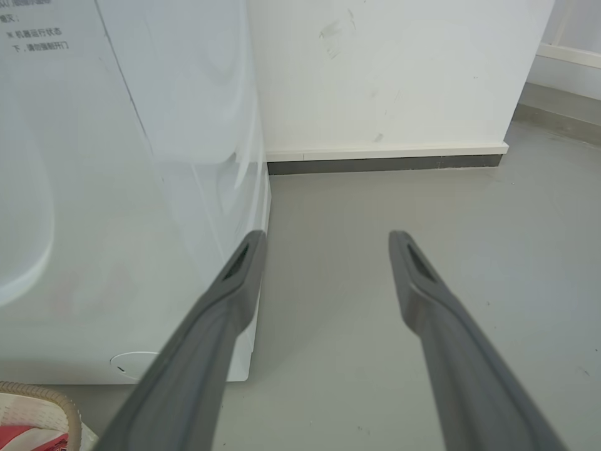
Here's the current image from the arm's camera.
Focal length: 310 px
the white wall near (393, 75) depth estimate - 74.9 centimetres
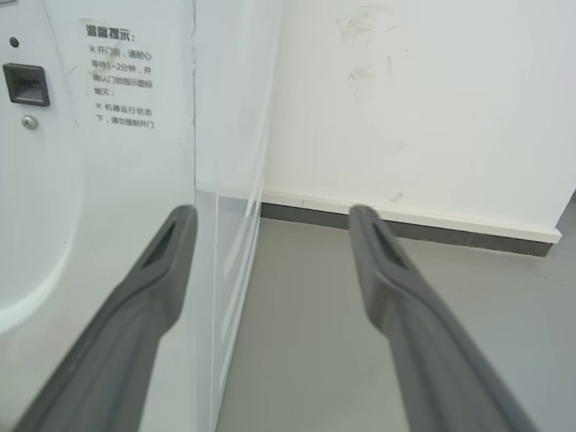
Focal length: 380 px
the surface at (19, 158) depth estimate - 23.2 centimetres
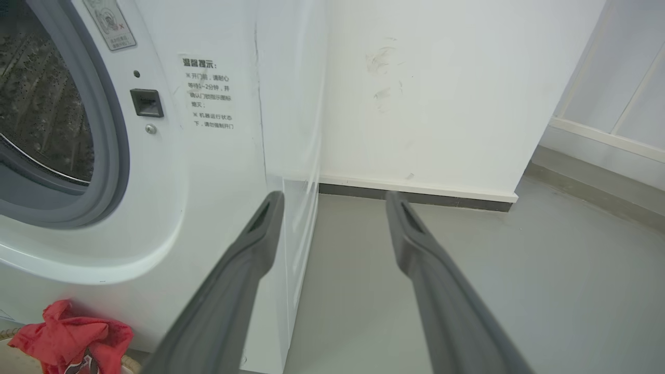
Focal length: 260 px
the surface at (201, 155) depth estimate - 20.7 centimetres
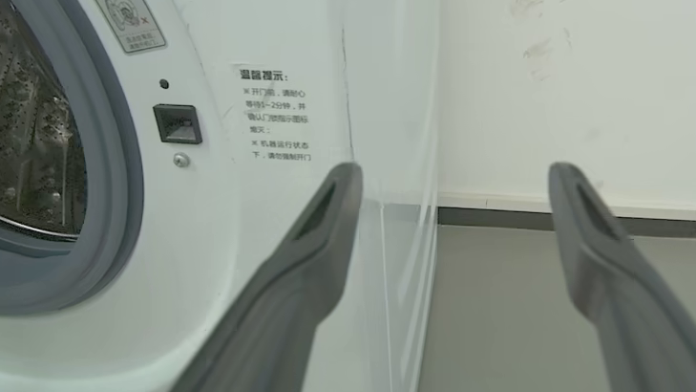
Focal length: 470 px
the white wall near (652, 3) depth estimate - 66.6 centimetres
